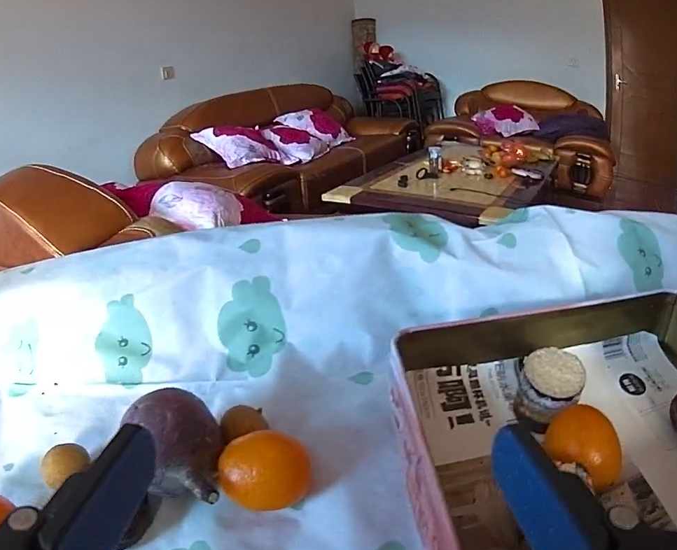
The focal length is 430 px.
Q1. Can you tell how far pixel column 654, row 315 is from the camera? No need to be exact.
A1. approx. 9 inches

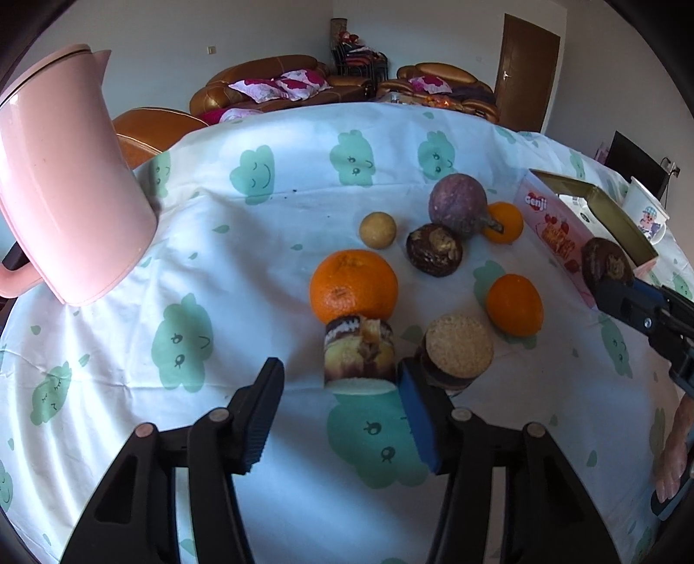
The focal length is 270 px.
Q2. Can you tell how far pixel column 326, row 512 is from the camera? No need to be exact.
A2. approx. 3 inches

